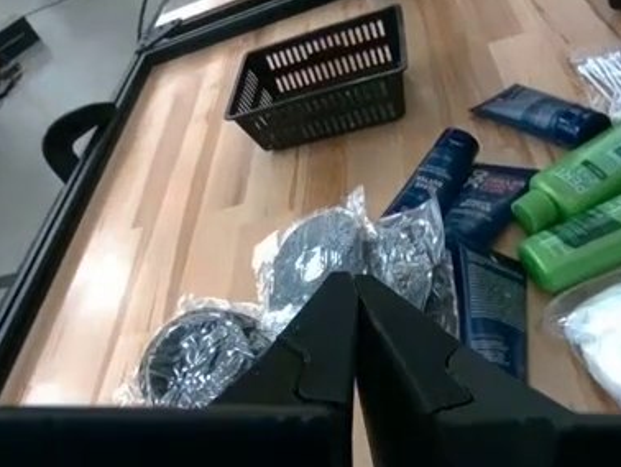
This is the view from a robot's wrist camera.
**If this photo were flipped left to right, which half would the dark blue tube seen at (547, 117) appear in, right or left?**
Left.

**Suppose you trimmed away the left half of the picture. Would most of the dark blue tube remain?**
Yes.

